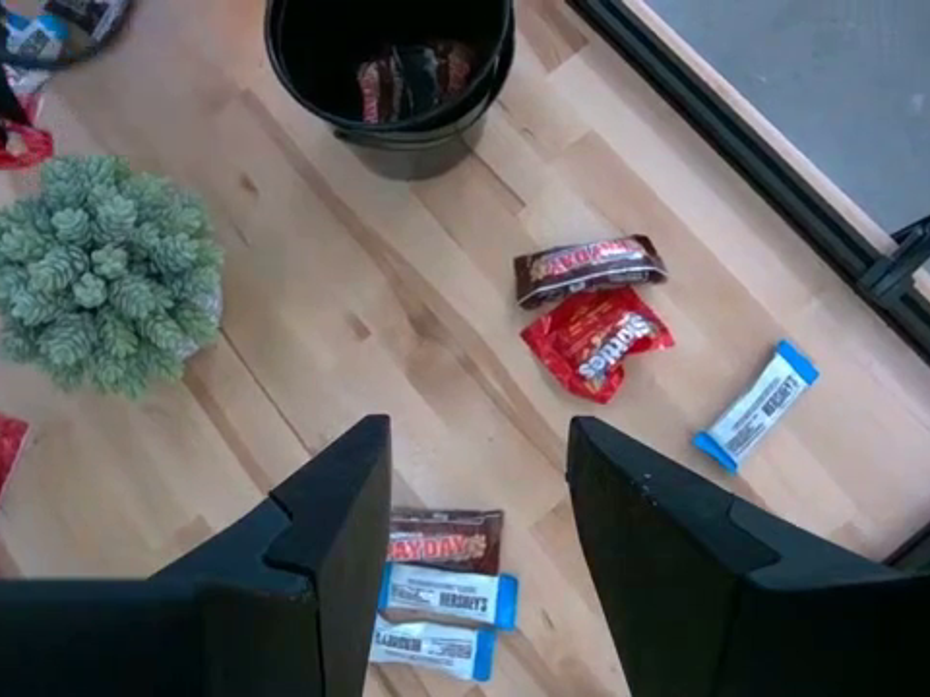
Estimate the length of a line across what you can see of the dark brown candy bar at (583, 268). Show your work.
Real span: about 9.5 cm
Endpoints: (516, 282), (656, 255)
Apparent span = sqrt((656 - 516)^2 + (282 - 255)^2) = 143 px
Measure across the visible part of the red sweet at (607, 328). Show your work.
Real span: about 7.8 cm
Endpoints: (555, 374), (641, 299)
Apparent span = sqrt((641 - 555)^2 + (374 - 299)^2) = 114 px
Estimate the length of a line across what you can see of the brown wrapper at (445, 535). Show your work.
Real span: about 3.7 cm
Endpoints: (443, 567), (447, 509)
Apparent span = sqrt((447 - 443)^2 + (567 - 509)^2) = 58 px
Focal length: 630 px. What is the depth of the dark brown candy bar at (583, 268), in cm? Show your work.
Distance = focal length * real span / apparent span = 630 * 9.5 / 143 = 41.9 cm
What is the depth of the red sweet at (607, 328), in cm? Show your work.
Distance = focal length * real span / apparent span = 630 * 7.8 / 114 = 43.1 cm
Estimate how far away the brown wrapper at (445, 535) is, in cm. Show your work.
Distance = focal length * real span / apparent span = 630 * 3.7 / 58 = 40.2 cm
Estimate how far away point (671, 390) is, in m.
0.423
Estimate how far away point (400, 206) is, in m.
0.467
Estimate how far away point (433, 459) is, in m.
0.435
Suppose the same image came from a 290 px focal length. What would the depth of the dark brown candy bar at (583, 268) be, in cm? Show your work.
Distance = focal length * real span / apparent span = 290 * 9.5 / 143 = 19.3 cm
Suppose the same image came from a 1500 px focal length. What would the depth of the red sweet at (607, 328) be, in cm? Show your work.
Distance = focal length * real span / apparent span = 1500 * 7.8 / 114 = 102.6 cm
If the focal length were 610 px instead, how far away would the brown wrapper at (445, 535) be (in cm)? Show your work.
Distance = focal length * real span / apparent span = 610 * 3.7 / 58 = 38.9 cm
